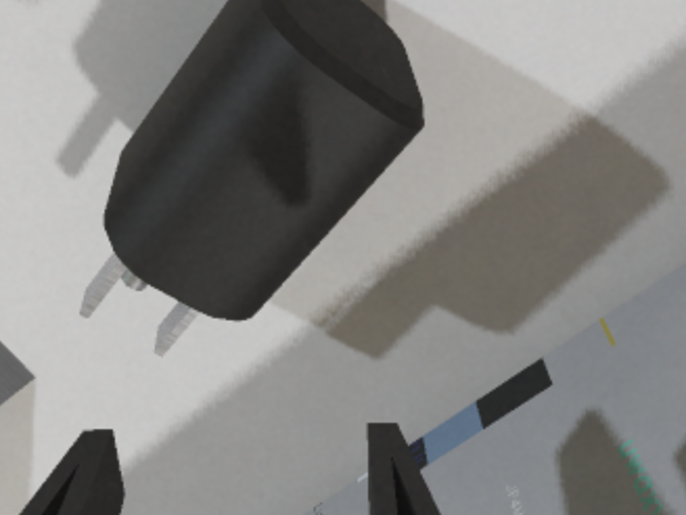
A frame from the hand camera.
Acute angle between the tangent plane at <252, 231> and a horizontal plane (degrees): 0
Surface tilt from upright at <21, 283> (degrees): 90
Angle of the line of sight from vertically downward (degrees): 35
